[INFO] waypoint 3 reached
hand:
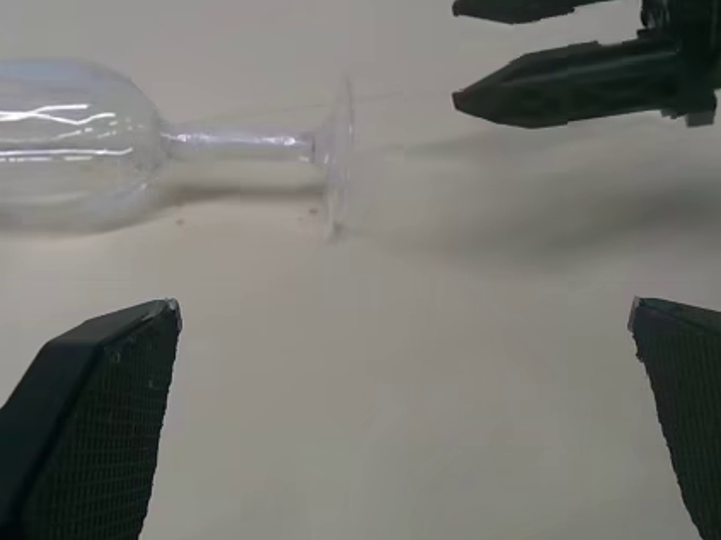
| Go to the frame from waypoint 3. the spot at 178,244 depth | 30.5 cm. |
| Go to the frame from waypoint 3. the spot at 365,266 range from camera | 30.8 cm. |
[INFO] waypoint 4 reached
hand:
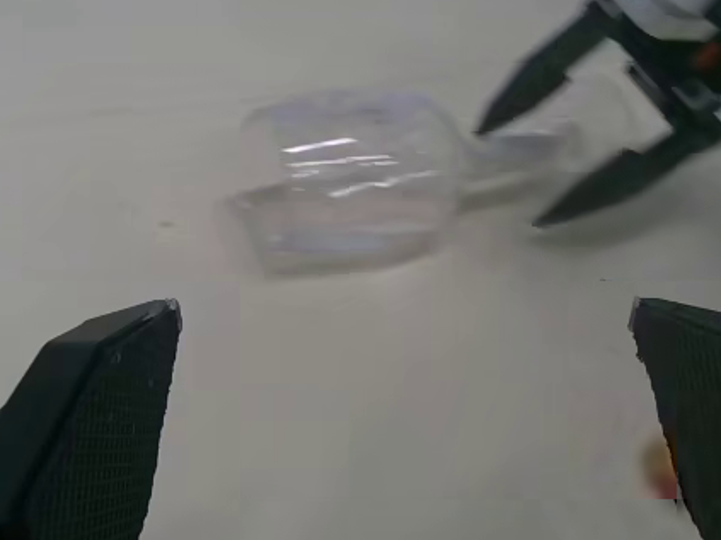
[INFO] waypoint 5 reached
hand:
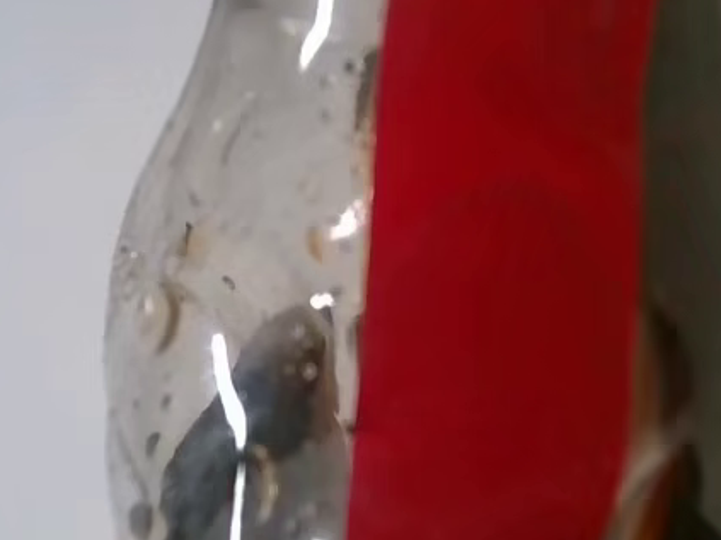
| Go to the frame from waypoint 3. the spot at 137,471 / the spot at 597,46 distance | 22.3 cm. |
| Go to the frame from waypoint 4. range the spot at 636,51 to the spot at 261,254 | 18.5 cm. |
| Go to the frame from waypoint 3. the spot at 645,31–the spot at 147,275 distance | 22.1 cm. |
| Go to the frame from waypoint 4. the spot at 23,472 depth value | 5.9 cm. |
